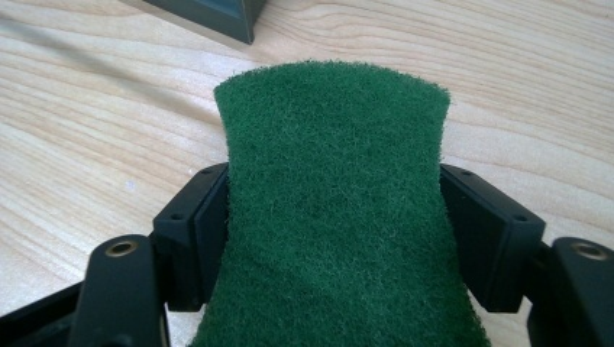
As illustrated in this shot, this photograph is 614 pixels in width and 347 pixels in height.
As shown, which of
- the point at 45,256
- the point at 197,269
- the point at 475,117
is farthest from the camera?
the point at 475,117

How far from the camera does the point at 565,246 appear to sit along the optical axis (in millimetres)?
62

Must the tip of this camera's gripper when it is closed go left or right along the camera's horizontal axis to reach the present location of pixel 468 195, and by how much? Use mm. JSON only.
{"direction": "right", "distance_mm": 31}

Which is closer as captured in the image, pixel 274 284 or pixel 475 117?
pixel 274 284

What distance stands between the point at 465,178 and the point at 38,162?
14.9 centimetres

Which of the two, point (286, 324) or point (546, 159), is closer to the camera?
point (286, 324)

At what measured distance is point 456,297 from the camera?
0.242ft

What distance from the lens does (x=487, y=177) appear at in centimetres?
12.0

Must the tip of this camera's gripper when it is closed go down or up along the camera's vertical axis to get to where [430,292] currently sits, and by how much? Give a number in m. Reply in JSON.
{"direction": "down", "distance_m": 0.021}

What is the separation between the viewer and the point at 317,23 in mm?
143

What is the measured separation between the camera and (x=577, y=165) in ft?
0.401

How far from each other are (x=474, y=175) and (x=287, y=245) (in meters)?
0.055

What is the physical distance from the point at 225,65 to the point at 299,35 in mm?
36

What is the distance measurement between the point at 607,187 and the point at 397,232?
10.3cm

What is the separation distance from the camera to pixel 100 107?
0.127 metres

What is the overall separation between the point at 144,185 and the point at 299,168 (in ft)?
0.225

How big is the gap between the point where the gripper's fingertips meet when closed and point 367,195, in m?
0.034

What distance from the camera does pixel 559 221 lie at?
11.5 cm

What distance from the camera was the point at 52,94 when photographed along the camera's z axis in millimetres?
129

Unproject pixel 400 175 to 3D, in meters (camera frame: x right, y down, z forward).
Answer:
(0.024, 0.001, 0.081)

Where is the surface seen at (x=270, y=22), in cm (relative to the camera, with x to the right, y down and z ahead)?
(-1.7, -6.9, 14.3)

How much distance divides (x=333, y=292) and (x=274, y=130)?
4.4cm

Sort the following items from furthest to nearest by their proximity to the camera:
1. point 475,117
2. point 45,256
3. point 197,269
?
point 475,117, point 45,256, point 197,269

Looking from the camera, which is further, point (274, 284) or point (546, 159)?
point (546, 159)

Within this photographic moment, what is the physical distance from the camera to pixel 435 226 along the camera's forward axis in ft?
0.260

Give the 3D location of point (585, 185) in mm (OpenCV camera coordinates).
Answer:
(107, 5, 119)

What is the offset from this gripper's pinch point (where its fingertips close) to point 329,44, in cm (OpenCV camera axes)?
(0.1, -6.4, 2.7)
